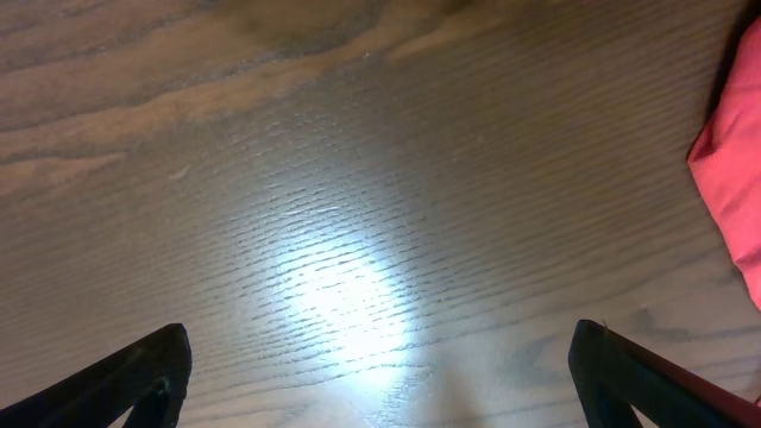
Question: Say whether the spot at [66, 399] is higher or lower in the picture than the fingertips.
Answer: lower

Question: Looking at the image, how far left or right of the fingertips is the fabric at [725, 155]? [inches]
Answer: 6.9 inches right

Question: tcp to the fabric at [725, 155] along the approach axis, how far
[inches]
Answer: 4.6 inches

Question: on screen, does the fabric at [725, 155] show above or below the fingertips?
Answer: above

